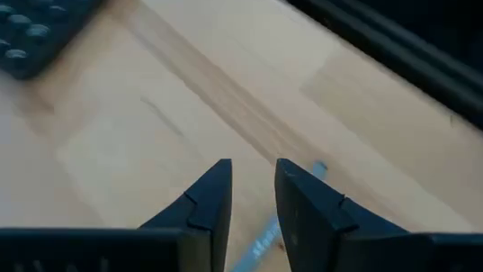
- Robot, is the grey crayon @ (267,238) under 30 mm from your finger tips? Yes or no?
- no
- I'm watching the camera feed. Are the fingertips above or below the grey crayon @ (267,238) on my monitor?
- above
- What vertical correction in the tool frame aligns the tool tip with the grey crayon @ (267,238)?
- down by 64 mm
